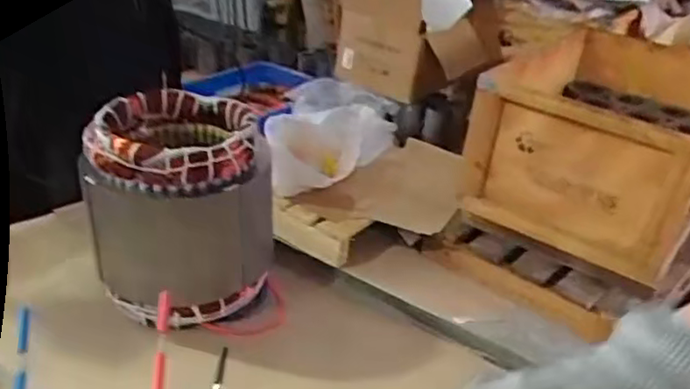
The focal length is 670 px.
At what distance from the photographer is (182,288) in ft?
1.81

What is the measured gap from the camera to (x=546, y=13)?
7.541ft

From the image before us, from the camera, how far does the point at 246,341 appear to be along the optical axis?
0.58 metres

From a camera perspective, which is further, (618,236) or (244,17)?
(244,17)

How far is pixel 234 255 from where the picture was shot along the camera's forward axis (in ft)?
1.75

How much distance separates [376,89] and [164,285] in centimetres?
188.0

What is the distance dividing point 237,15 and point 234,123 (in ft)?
6.44

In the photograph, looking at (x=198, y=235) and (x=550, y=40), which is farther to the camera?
(x=550, y=40)

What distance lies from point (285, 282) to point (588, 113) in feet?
4.16

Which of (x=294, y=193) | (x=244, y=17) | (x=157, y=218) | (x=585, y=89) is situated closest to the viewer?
(x=157, y=218)

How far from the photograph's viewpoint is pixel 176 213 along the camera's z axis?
1.652 ft

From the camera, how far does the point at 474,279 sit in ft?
5.84

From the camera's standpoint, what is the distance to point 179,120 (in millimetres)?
600

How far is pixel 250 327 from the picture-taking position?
1.929 ft

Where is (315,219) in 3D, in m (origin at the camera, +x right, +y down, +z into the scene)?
(-0.083, 0.071, 1.909)

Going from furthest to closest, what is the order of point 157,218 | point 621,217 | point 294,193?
1. point 294,193
2. point 621,217
3. point 157,218

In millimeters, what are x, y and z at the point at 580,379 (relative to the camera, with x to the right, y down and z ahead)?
(80, 62, 227)

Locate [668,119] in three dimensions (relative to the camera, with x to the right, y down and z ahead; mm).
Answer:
(1013, -234, 2103)

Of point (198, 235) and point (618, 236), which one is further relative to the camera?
point (618, 236)

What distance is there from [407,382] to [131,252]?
24.1cm

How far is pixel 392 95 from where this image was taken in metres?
2.42

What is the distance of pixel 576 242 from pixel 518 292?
7.75 inches

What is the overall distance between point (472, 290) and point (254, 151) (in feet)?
4.32
